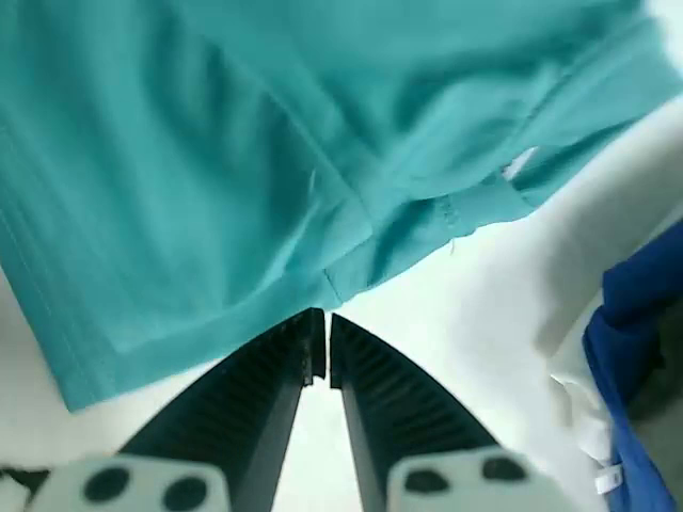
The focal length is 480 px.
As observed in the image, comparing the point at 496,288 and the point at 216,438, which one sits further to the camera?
the point at 496,288

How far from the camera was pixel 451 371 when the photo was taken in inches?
7.55

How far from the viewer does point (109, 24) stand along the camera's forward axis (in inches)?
5.64

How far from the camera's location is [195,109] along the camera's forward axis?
153 millimetres

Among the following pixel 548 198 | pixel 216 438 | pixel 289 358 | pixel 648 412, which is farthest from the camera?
pixel 548 198

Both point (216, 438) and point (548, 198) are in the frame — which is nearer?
point (216, 438)

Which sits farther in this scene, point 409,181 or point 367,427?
point 409,181

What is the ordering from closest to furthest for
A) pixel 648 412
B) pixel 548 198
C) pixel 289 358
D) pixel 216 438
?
pixel 216 438 < pixel 289 358 < pixel 648 412 < pixel 548 198

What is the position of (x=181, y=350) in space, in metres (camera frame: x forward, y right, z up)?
(0.171, -0.060, -0.033)

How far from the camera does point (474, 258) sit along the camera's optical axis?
0.593 feet

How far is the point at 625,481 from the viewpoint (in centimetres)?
18.5

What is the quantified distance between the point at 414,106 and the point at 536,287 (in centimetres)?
8.5

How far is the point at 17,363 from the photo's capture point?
16.3cm

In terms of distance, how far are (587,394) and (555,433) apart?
0.042m

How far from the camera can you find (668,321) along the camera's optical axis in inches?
5.80

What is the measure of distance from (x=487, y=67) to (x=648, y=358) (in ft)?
0.351

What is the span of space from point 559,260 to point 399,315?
0.065 meters

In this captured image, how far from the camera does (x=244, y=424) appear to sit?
90mm

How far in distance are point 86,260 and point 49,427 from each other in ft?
0.208

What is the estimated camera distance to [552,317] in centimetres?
19.2

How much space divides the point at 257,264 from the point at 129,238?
4.2 cm

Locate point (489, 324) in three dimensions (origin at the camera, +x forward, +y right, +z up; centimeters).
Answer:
(18.9, 5.4, -2.7)

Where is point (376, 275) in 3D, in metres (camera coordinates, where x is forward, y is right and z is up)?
(0.174, 0.009, -0.007)
